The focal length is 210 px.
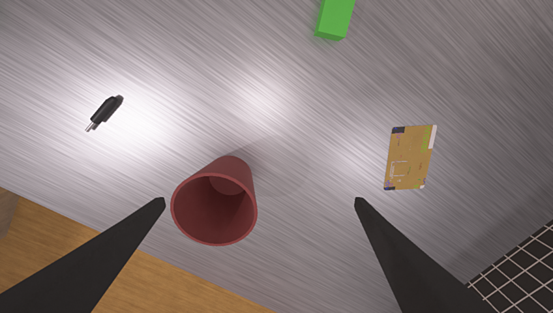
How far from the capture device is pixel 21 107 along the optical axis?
23.4 centimetres

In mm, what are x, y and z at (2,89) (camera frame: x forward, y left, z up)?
(227, 297, 73)

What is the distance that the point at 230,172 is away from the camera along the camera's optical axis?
194mm

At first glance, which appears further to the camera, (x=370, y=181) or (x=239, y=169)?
(x=370, y=181)

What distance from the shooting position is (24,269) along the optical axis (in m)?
1.12

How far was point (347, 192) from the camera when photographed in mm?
280

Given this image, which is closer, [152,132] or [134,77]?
[134,77]

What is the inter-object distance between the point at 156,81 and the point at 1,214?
1348 mm

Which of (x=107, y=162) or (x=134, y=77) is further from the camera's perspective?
(x=107, y=162)

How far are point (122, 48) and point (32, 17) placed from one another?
3.36 inches

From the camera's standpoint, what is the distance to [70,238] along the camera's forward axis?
1058 mm

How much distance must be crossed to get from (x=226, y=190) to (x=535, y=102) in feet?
1.25

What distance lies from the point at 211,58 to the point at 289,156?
140 millimetres

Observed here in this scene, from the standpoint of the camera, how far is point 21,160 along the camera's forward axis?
0.26 metres

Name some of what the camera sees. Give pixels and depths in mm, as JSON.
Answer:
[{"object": "card", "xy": [409, 156], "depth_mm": 263}, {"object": "plug", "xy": [102, 112], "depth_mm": 228}, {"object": "cup", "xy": [216, 203], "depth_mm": 255}]

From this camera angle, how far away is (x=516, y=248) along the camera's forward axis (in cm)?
38.3

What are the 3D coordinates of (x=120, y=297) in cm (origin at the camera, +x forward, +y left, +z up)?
(120.6, 89.7, -81.1)

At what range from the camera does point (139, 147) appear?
253 millimetres
